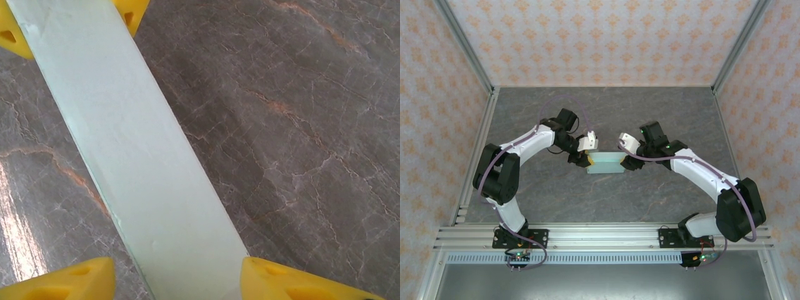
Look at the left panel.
Operator: How far apart sideways are the gripper tips and the box at (x=139, y=155), and in what direction in mm?
Robot: left 14mm
Operator: Approach-axis distance from fingertips to the box at (x=139, y=155), please.
1) 12mm 2) 26mm
Robot: 2
Operator: In the picture from the camera on the wrist, what's the up/down difference between the box at (x=139, y=155) and the gripper's direction line?
1) up 31mm 2) down 31mm
Robot: 1
